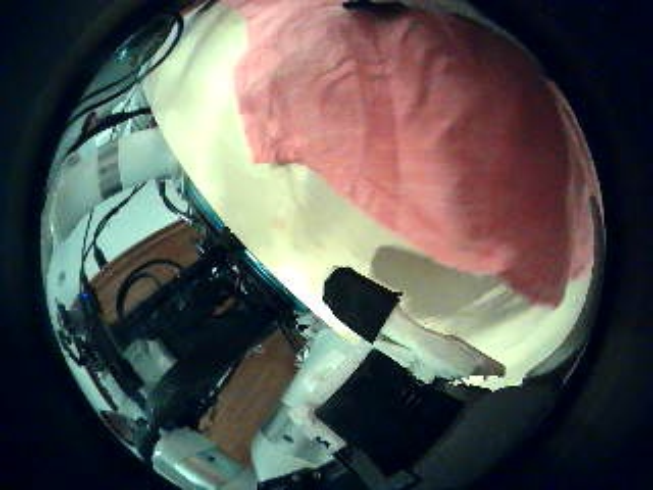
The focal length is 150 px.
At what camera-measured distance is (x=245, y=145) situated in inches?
3.11

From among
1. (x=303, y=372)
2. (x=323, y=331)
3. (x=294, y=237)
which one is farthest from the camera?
(x=323, y=331)

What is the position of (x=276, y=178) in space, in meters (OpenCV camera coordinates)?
(-0.025, -0.035, 0.081)

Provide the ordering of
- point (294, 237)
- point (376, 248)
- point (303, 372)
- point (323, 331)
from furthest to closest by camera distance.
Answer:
point (323, 331), point (303, 372), point (294, 237), point (376, 248)

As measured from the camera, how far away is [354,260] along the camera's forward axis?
0.085 m

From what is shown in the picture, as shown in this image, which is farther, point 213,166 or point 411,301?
point 213,166

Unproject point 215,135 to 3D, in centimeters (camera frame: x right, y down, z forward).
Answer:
(-7.9, -7.8, 8.5)

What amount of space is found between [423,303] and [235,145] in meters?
0.153

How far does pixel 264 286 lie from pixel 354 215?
231mm

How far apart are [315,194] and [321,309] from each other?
0.094 meters

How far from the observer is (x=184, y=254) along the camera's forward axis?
1.084 m

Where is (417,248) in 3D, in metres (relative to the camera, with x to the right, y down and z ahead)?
(0.045, 0.003, 0.065)

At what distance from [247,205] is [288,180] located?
4.3 centimetres

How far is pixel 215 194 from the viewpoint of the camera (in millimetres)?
116

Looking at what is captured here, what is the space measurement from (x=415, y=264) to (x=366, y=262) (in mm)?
26

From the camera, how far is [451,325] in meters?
0.074

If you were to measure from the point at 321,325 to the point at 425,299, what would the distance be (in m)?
0.160

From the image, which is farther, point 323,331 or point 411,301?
point 323,331

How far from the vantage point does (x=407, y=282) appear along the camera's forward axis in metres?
0.076

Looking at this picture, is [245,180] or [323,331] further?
[323,331]

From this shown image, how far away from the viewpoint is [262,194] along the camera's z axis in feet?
0.300

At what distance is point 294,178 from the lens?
76 mm

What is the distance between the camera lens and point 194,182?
0.125 m
